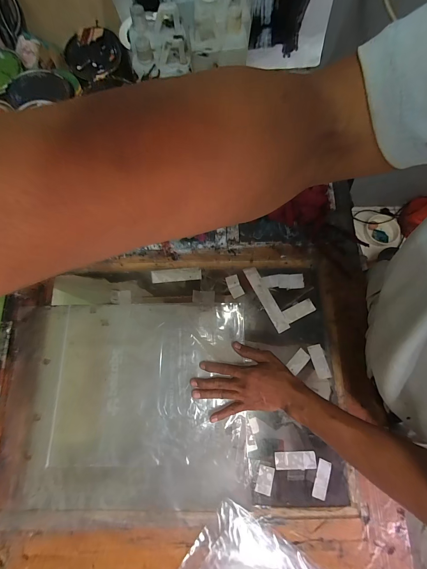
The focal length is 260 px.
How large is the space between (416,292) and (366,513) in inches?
15.62

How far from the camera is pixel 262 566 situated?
39.8 centimetres

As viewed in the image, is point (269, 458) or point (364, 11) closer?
point (269, 458)

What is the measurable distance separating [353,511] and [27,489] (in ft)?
1.779

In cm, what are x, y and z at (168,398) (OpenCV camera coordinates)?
(-8.2, 20.8, 46.4)

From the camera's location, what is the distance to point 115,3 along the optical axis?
0.494 meters

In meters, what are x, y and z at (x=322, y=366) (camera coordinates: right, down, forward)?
(0.203, 0.154, 0.478)

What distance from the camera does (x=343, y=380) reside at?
47.5 centimetres

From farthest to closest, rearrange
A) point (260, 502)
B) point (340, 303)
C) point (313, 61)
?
point (313, 61) → point (340, 303) → point (260, 502)

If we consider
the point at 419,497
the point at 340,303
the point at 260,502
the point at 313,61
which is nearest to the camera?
the point at 419,497

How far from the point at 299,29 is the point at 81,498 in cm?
99.5

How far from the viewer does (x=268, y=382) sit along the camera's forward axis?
0.424m

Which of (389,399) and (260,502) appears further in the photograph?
(260,502)

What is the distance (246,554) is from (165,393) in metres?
0.274

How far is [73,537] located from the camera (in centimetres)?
40.8

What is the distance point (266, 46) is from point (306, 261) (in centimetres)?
48.5

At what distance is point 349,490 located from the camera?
0.432 meters

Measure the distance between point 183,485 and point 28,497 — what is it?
10.17 inches

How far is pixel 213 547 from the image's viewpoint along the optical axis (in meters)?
0.404

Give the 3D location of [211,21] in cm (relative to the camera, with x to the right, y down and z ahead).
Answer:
(-0.3, -41.2, 40.9)

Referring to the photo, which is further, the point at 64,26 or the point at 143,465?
the point at 64,26

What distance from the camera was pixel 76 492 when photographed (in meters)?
0.425

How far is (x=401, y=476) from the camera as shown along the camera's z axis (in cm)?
31.4
